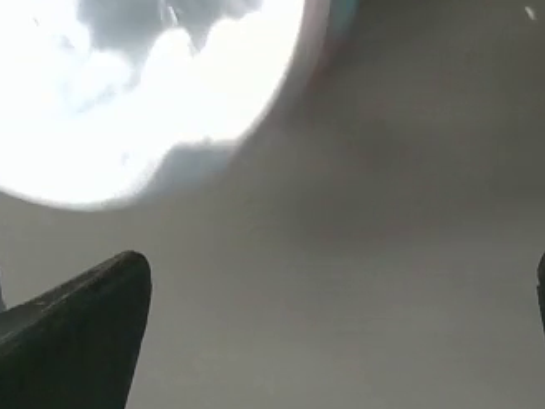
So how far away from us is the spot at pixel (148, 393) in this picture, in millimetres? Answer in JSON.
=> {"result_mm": 262}
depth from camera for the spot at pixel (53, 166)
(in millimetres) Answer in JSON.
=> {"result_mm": 122}
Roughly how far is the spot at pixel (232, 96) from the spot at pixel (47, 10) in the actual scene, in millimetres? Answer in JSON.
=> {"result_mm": 34}
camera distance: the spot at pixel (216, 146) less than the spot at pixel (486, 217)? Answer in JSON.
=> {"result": true}
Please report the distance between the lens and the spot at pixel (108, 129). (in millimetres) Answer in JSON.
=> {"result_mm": 117}
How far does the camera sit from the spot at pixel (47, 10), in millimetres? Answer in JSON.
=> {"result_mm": 112}
